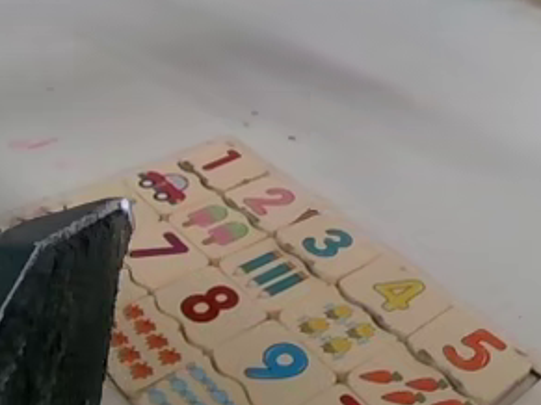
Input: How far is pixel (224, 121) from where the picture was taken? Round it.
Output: approximately 38cm
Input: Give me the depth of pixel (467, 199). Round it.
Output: approximately 33cm
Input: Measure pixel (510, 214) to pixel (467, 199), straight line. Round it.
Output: approximately 2cm
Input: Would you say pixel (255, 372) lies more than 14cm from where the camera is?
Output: yes
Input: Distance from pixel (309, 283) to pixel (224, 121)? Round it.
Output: approximately 13cm
